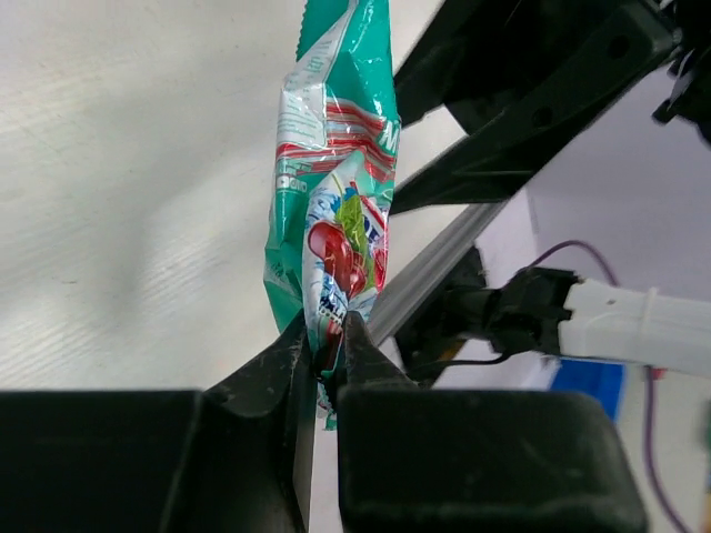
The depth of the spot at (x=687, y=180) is 55.4 centimetres.
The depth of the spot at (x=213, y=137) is 30.3 centimetres.
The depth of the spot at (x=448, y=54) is 19.5 centimetres.
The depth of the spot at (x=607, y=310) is 39.3 centimetres.
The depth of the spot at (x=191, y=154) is 29.2 centimetres.
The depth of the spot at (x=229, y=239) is 31.6 centimetres.
